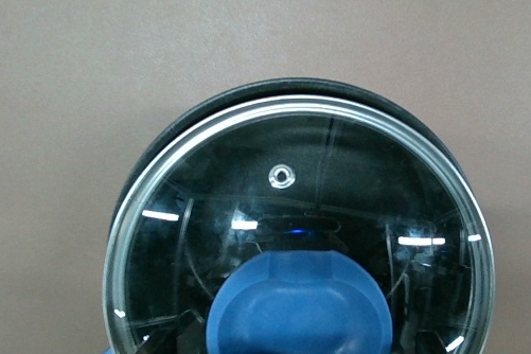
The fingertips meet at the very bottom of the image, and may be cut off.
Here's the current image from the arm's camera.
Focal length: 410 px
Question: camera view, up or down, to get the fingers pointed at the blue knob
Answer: up

